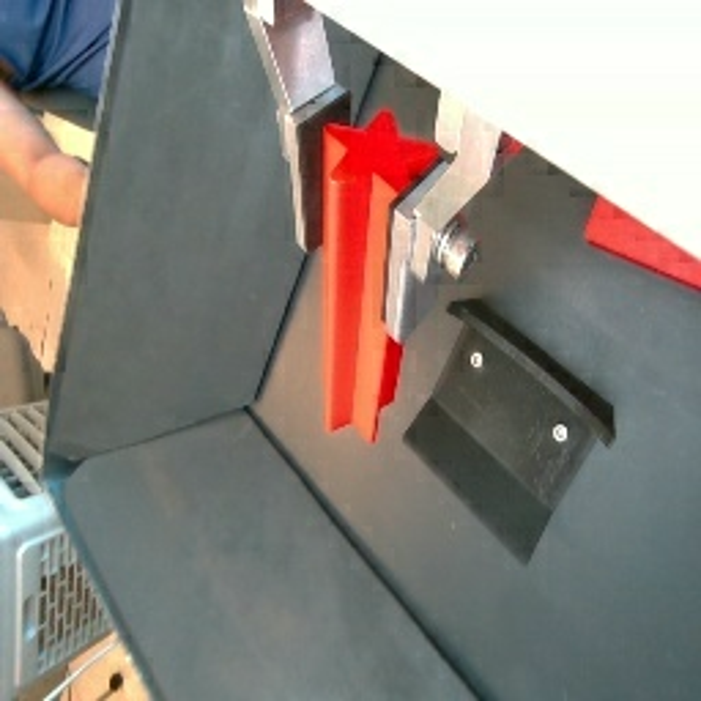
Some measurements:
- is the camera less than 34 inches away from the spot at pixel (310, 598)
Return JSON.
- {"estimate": true}
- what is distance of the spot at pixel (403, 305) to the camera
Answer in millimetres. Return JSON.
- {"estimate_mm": 121}
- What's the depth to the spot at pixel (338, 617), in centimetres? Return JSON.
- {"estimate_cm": 41.3}
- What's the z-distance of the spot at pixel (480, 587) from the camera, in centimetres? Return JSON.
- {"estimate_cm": 38.0}
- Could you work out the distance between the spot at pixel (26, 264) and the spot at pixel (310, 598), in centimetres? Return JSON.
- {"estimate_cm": 242.6}
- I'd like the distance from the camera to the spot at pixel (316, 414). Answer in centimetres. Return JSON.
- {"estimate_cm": 46.1}
